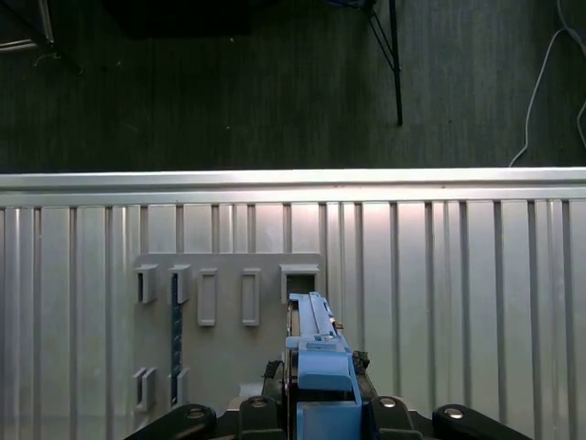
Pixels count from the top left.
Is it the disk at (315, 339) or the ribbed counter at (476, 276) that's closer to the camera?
The disk, it seems.
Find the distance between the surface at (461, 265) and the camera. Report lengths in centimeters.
40.6 centimeters from the camera.
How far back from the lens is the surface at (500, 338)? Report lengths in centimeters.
Maybe 40.5 centimeters.
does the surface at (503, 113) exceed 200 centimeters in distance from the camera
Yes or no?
no
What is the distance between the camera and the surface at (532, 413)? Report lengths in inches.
Its depth is about 15.9 inches.
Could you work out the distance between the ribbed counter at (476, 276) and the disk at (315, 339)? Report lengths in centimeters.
I get 31.8 centimeters.
